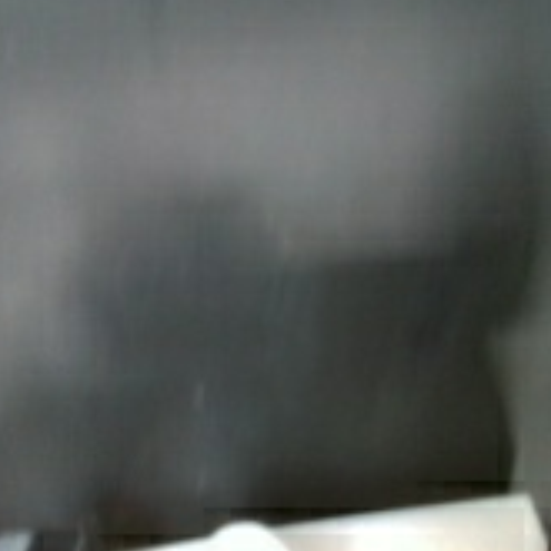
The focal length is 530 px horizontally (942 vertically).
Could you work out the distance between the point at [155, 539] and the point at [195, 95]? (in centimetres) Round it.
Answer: The point at [155, 539] and the point at [195, 95] are 4cm apart.
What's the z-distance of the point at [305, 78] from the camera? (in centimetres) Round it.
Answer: The point at [305, 78] appears at a camera distance of 7cm.
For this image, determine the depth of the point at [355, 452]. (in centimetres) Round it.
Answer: In this image, the depth of the point at [355, 452] is roughly 10cm.
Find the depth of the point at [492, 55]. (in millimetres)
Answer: The distance from the camera to the point at [492, 55] is 75mm.
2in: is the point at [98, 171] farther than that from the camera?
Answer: Yes
